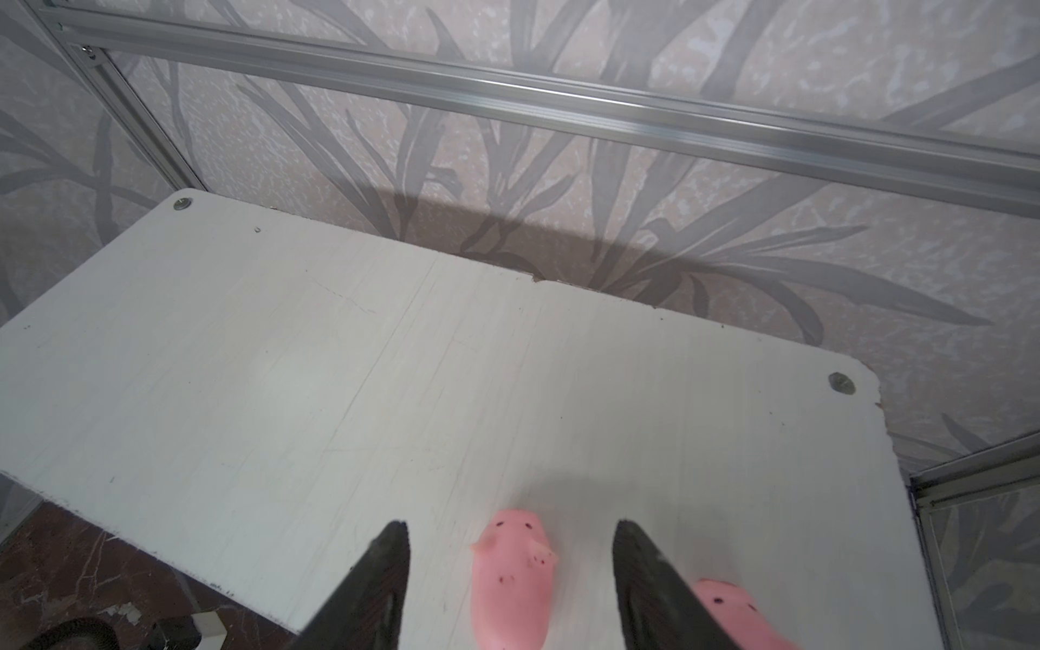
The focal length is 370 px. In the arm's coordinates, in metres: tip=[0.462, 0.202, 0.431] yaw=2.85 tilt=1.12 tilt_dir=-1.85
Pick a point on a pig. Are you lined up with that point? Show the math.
Pig: pixel (512, 574)
Where the gripper would land if it went straight down: (507, 563)
Gap right in the picture ~ 0.002 m
Gap up in the picture ~ -0.004 m
Picture right, in the arm's axes = (cos(yaw), sin(yaw)) = (cos(2.85), sin(2.85)) = (-0.958, 0.287)
Picture up, in the arm's axes = (-sin(yaw), cos(yaw)) = (-0.287, -0.958)
Move = gap right * picture right + gap up * picture up = 0.002 * (-0.958, 0.287) + (-0.004) * (-0.287, -0.958) = (-0.001, 0.004) m
Target = tip + move = (0.462, 0.202) + (-0.001, 0.004) = (0.461, 0.206) m
Length of the move = sqrt((-0.001)**2 + 0.004**2) = 0.004 m
Lined up (within 0.02 m)? 0.004 < 0.02, so yes
